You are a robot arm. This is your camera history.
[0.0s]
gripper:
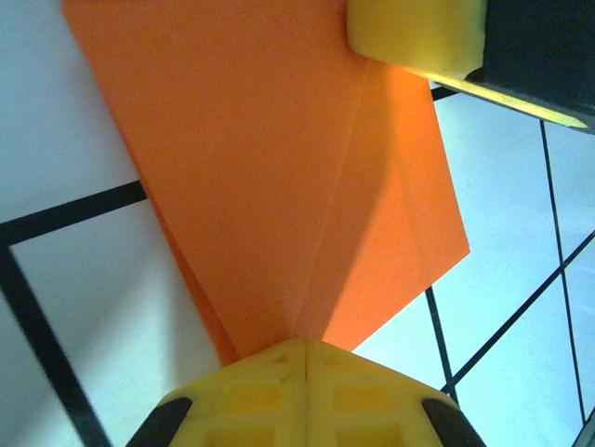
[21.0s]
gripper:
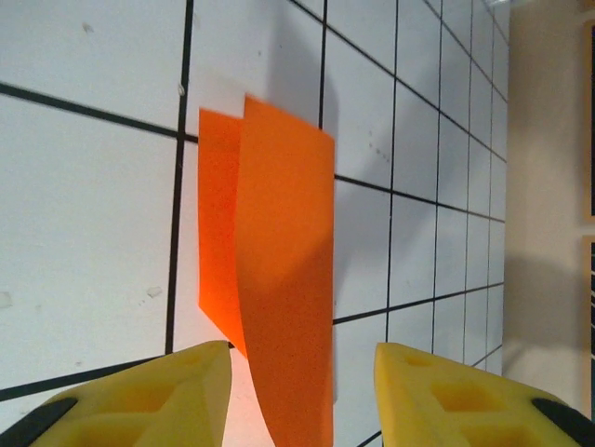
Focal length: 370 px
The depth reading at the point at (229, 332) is 0.186 m.
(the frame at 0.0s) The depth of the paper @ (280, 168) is 0.090 m.
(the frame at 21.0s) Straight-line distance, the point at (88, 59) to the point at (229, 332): 0.134 m.
